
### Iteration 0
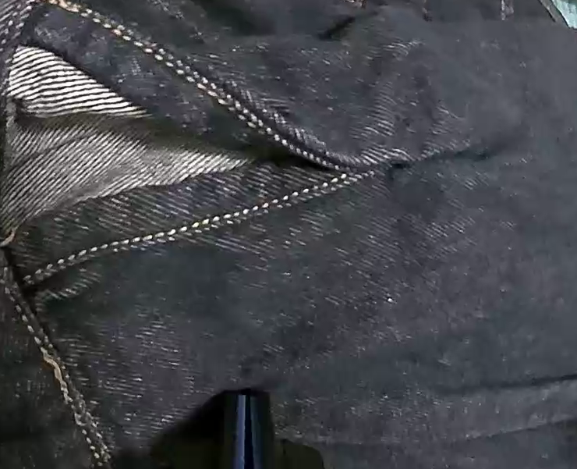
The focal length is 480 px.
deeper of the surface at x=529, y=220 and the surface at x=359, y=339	the surface at x=529, y=220
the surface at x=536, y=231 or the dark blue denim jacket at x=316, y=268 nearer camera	the dark blue denim jacket at x=316, y=268
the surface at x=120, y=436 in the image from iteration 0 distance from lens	9.5 centimeters

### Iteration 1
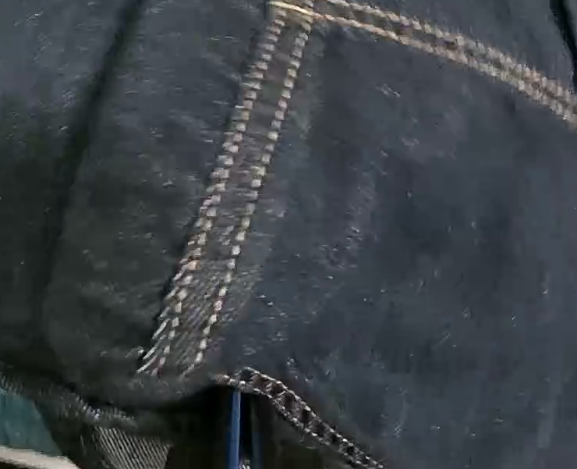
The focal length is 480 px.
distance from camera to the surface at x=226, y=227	9.9 centimeters
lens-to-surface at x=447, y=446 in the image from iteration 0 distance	12.7 centimeters
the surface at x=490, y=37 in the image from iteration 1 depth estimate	12.4 centimeters
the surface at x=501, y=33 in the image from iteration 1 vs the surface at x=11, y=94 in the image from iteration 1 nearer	the surface at x=11, y=94 in the image from iteration 1
